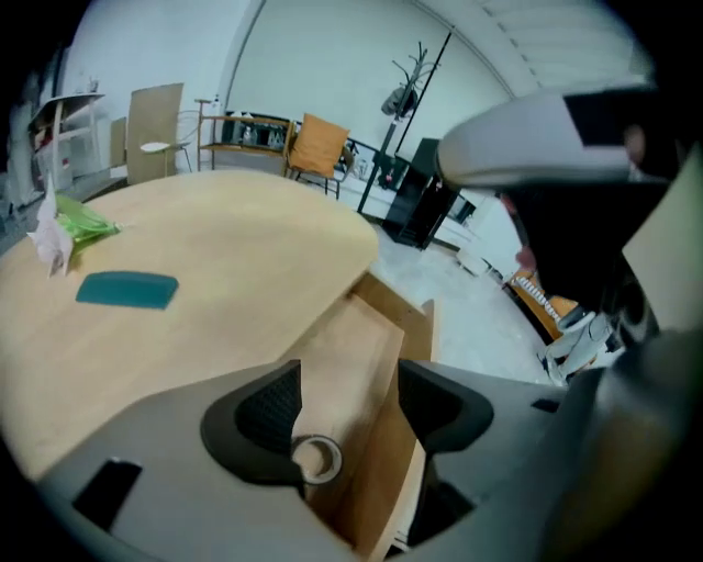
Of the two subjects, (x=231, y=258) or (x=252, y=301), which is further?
(x=231, y=258)

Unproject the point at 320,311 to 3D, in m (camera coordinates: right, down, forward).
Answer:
(-0.026, 0.028, 0.145)

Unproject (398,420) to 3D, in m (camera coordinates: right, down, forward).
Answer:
(0.061, 0.176, 0.166)

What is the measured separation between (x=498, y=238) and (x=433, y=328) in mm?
3355

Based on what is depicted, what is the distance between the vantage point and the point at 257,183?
33.2 centimetres

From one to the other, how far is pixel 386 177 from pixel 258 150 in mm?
1313

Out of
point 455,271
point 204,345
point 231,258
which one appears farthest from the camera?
point 455,271

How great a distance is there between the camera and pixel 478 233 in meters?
2.258

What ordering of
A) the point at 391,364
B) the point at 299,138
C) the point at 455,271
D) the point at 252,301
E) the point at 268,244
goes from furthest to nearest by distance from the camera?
the point at 455,271, the point at 299,138, the point at 391,364, the point at 268,244, the point at 252,301

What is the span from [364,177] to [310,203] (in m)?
1.620

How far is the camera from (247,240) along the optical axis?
17.5 cm

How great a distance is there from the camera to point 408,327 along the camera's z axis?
0.315m

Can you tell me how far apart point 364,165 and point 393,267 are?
1166 millimetres

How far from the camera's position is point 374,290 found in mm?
315

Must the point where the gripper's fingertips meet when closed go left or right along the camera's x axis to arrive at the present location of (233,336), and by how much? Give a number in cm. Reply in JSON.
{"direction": "left", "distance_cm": 8.8}

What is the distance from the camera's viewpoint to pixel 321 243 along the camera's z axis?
0.229 metres

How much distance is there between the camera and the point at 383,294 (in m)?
0.310

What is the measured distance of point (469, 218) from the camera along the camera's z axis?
2.323m

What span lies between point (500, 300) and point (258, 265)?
267.2 centimetres

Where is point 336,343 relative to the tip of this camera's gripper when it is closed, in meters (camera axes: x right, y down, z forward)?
(-0.028, 0.049, 0.148)

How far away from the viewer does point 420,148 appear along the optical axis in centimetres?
130.1

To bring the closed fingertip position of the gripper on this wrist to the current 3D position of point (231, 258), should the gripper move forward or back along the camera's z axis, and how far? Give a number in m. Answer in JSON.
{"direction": "forward", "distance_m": 0.036}

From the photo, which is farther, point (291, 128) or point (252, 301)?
point (291, 128)

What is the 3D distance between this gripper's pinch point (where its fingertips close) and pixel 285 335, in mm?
57

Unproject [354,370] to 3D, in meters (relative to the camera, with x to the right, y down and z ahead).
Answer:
(0.008, 0.139, 0.236)

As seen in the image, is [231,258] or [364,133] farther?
[364,133]

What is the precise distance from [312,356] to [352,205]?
173.0cm
